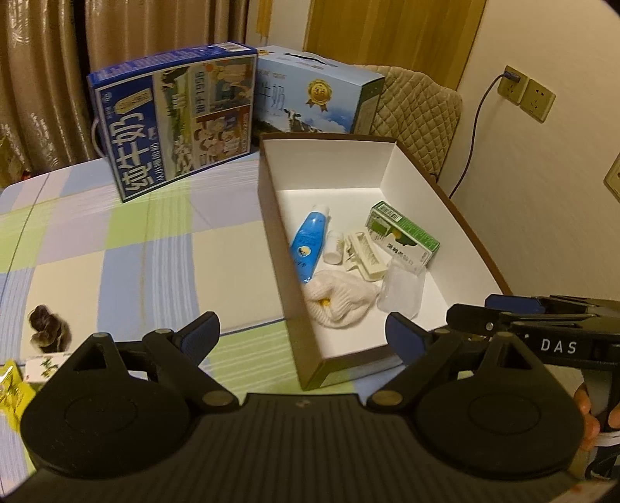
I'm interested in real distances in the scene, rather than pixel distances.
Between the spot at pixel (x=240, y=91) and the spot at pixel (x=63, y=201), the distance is 405 millimeters.
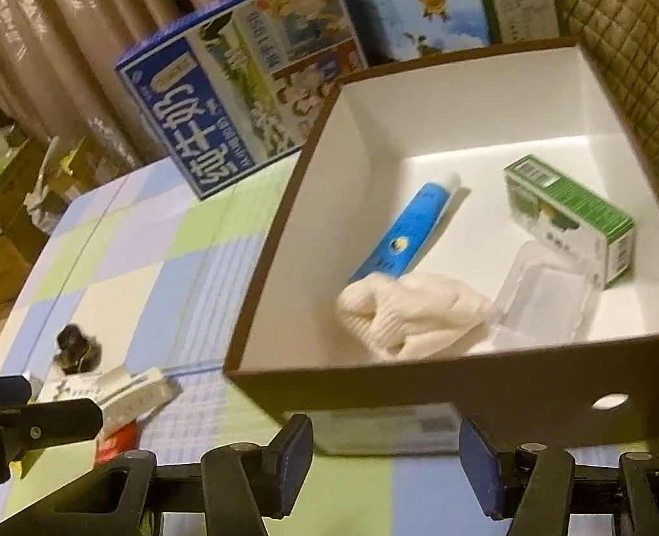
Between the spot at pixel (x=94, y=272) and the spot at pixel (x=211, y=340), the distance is 303 millimeters.
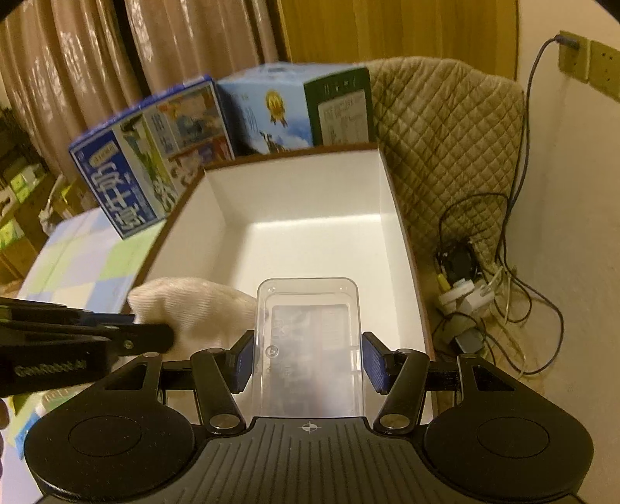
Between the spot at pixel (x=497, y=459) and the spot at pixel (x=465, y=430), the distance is 12 millimeters.
